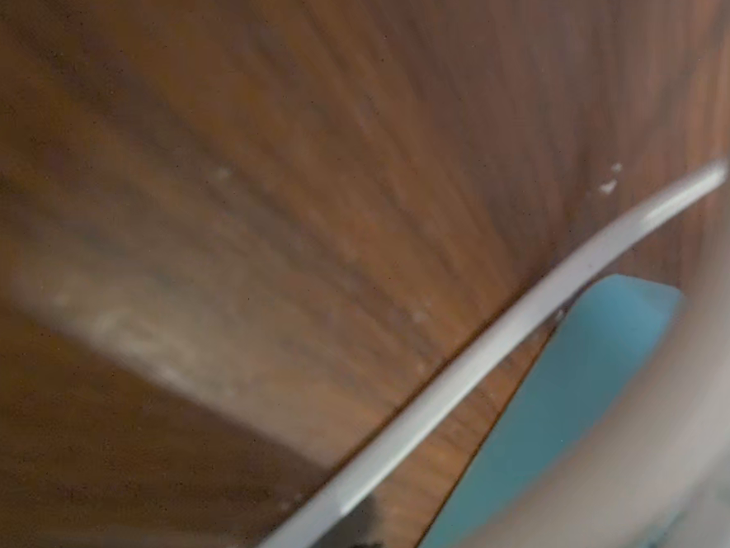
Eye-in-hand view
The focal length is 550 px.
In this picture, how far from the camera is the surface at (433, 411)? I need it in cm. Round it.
10 cm
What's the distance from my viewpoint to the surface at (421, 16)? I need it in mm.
53 mm
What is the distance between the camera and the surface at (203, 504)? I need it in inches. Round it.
3 in
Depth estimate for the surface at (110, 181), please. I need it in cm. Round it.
5 cm
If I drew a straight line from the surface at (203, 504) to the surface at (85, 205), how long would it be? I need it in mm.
43 mm
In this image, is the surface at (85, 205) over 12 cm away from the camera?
no
